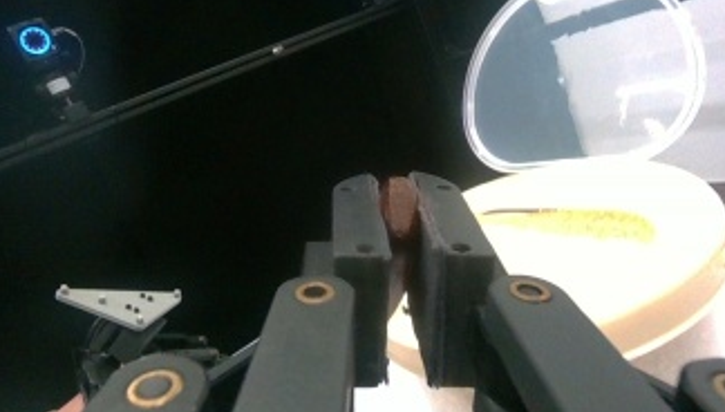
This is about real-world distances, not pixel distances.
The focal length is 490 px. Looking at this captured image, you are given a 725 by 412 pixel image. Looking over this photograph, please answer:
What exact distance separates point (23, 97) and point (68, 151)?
0.446ft

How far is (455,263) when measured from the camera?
7.6cm

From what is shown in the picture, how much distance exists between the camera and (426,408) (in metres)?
0.408

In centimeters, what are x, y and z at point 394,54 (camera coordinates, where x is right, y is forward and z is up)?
(9.7, 145.7, 45.7)

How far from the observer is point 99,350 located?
0.380 metres

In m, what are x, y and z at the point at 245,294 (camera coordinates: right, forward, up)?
(-0.308, 1.276, -0.231)

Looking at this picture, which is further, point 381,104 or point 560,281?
point 381,104

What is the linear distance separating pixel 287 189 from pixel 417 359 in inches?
43.72

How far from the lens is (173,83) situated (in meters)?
1.120

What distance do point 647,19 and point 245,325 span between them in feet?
3.908

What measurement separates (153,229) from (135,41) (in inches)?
17.13

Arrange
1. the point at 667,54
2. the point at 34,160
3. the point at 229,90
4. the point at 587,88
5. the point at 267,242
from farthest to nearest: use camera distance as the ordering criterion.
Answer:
the point at 267,242 → the point at 229,90 → the point at 34,160 → the point at 587,88 → the point at 667,54

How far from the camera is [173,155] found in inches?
44.92

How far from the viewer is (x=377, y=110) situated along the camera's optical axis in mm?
1441

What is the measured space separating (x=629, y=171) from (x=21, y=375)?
1207 mm

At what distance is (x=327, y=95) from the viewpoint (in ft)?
4.431

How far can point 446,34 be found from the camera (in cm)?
153.8

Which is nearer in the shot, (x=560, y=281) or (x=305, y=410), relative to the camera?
(x=305, y=410)

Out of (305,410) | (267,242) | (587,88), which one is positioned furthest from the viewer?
(267,242)

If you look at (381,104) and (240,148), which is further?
(381,104)

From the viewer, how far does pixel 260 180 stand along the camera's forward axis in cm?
126.9

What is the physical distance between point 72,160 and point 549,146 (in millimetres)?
1023

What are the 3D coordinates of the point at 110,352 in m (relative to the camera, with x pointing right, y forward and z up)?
(-0.197, 0.378, -0.115)
